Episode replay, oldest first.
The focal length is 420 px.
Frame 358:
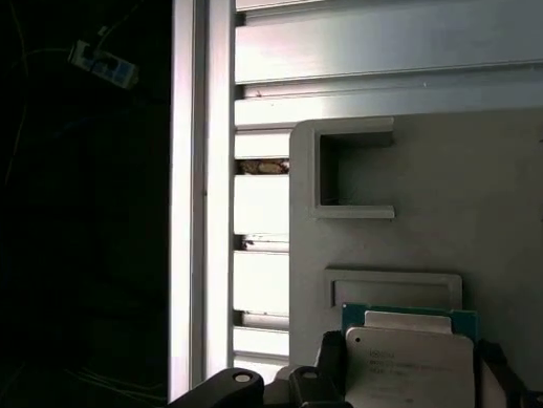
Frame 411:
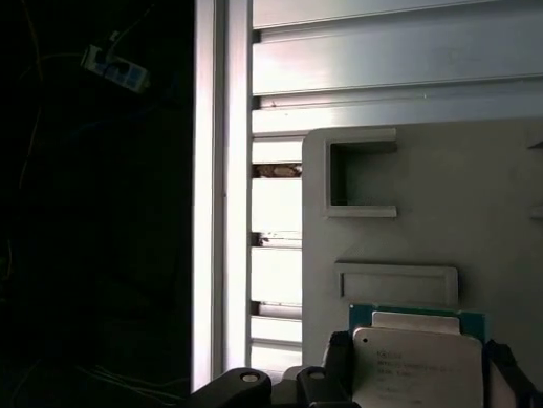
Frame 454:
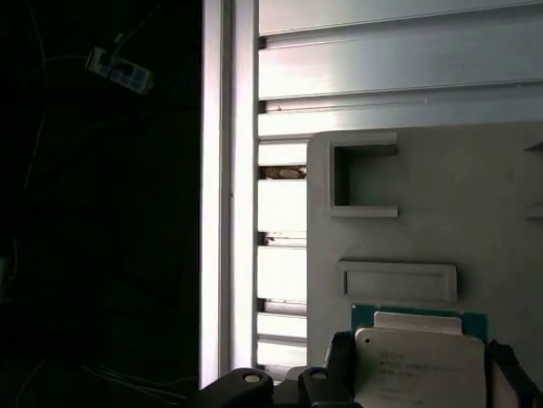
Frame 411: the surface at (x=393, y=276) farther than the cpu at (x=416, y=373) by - 4.3 cm.
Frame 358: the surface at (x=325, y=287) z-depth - 18.5 cm.
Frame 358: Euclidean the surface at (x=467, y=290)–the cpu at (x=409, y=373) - 4.8 cm.
